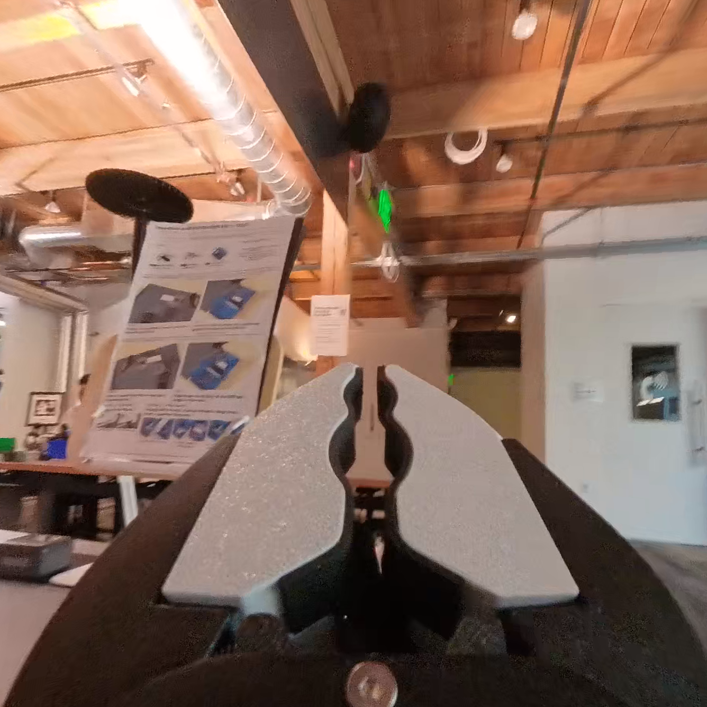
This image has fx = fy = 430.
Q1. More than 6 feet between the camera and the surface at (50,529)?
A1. Yes

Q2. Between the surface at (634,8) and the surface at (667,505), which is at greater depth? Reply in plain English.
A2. Measured from the camera, the farther of the surface at (634,8) and the surface at (667,505) is the surface at (667,505).

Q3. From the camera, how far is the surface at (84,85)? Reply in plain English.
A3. The surface at (84,85) is at a depth of 11 feet.

